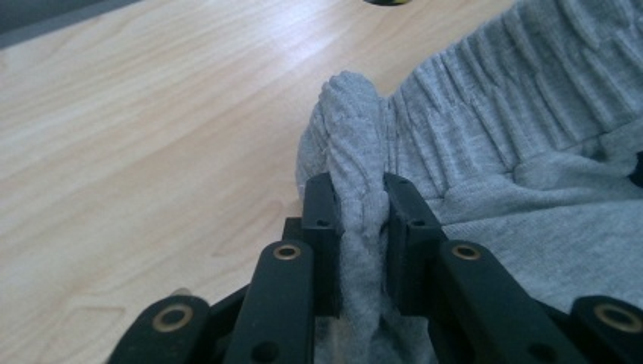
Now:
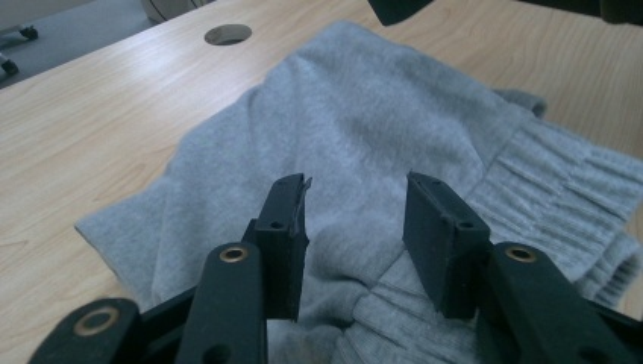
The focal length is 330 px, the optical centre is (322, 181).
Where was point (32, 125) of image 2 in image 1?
[126, 91]
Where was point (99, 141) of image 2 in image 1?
[215, 143]
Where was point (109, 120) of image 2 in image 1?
[228, 107]
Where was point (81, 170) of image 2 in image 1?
[192, 192]
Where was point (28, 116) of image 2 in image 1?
[120, 74]
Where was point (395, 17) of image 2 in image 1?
moved
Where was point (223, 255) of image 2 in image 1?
on the gripper
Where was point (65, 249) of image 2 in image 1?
hidden
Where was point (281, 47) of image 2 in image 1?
[463, 26]
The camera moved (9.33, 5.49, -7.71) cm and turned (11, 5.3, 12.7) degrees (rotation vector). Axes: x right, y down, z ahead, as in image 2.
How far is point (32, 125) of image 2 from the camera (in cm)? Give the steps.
Match in image 1: (126, 91)
Lens distortion: small
Without the rotation = (126, 91) rotated by (-11, -5.3, -12.7) degrees = (78, 202)
Disparity in y = 202 - 125 = 77 px
Pixels from centre = 202 - 181 = 21 px
Depth = (focal length * move down - pixels from centre * move ahead) / disparity = (330 * 5.49 - 21 * (-7.71)) / 77 = (1811.7 - (-161.91)) / 77 = 1973.61 / 77 = 25.6 cm
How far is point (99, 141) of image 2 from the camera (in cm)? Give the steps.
Match in image 1: (215, 143)
Lens distortion: small
Without the rotation = (215, 143) rotated by (-11, -5.3, -12.7) degrees = (181, 235)
Disparity in y = 235 - 141 = 94 px
Pixels from centre = 235 - 181 = 54 px
Depth = (focal length * move down - pixels from centre * move ahead) / disparity = (330 * 5.49 - 54 * (-7.71)) / 94 = (1811.7 - (-416.34)) / 94 = 2228.04 / 94 = 23.7 cm
